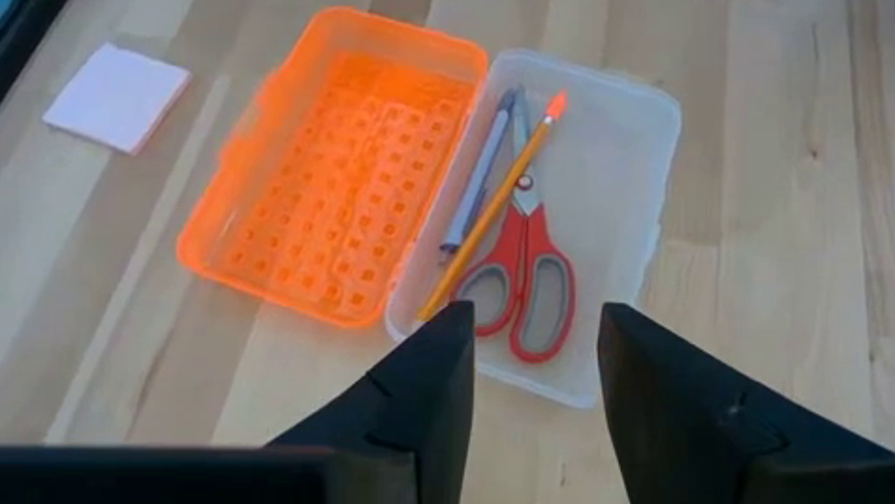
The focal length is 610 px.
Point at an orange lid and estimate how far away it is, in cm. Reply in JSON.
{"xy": [309, 215], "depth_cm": 40.5}
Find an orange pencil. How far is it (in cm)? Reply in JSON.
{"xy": [559, 102], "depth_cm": 43.4}
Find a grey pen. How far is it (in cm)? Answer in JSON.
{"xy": [471, 198], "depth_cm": 40.0}
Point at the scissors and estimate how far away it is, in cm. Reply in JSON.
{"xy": [525, 254], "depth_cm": 39.0}
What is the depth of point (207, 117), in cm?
44.0
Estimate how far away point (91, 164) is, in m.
0.423
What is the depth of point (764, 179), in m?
0.424
